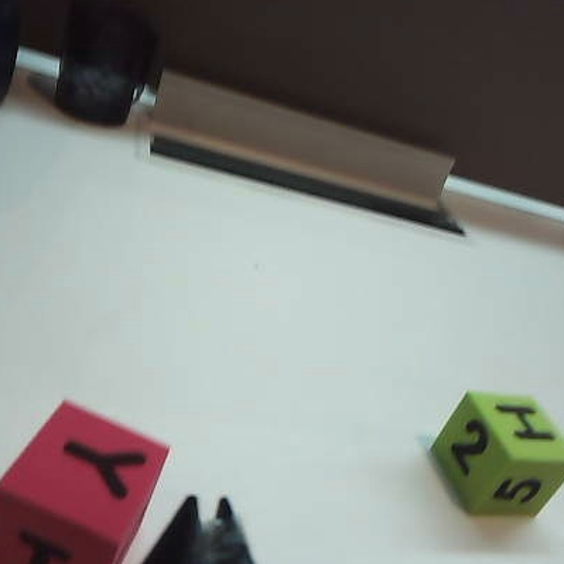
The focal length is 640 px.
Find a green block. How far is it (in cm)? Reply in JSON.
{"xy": [505, 458], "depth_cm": 35.1}
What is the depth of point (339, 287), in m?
0.541
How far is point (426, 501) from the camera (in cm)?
36.9
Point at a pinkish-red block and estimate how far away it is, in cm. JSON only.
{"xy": [72, 498], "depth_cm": 23.5}
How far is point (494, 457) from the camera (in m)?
0.360
